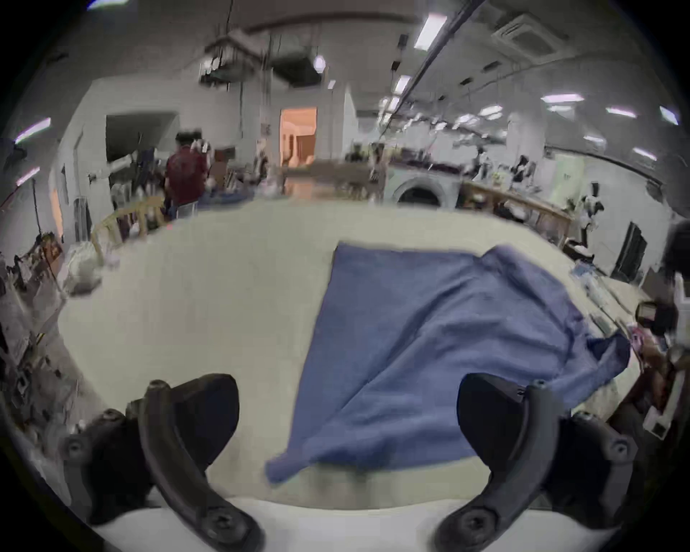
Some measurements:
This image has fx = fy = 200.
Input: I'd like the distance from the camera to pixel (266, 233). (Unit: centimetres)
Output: roughly 61cm
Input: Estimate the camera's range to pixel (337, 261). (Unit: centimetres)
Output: roughly 44cm
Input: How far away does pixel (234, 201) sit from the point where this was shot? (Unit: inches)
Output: roughly 37in
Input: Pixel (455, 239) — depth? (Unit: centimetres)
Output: roughly 69cm
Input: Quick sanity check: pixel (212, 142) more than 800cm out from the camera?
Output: nope
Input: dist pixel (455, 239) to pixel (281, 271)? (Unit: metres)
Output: roughly 0.63m
